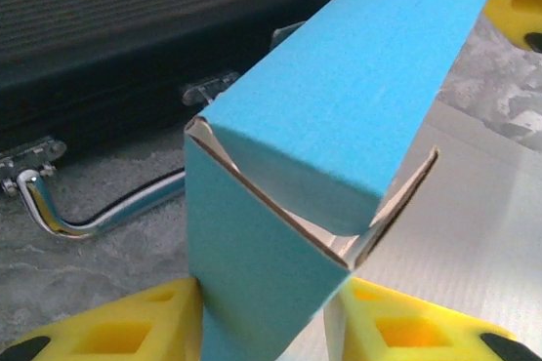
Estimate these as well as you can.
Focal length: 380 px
What is the forward (approach-axis) distance from the jaw tips to the handle at pixel [50, 218]? Answer in a sentence.
Answer:
In the pointing direction, the distance still to close between the jaws and the handle at pixel [50, 218] is 6.0 cm.
To get my fingers lined up with the black hard case at pixel [85, 26], which way and how far do I move sideways? Answer in a sentence.
Answer:
The left-right offset of the black hard case at pixel [85, 26] with respect to the end effector is 7.5 cm to the left.
How much up or down, in end-effector terms, separates the jaws' aim from the black hard case at pixel [85, 26]? Answer in a sentence.
Answer:
Measured in the wrist cam image, the black hard case at pixel [85, 26]'s vertical distance from the end effector's aim line is 5.1 cm up.
Is the handle at pixel [50, 218] on the gripper's right or left side? Answer in a sentence.
Answer:
Measured against the claw, the handle at pixel [50, 218] lies left.
how far in front of the tool tip is the black hard case at pixel [85, 26], along the approach
Answer in a sentence.
Answer:
Projected onto the approach axis, the distance from the fingertips to the black hard case at pixel [85, 26] comes to 9.9 cm.
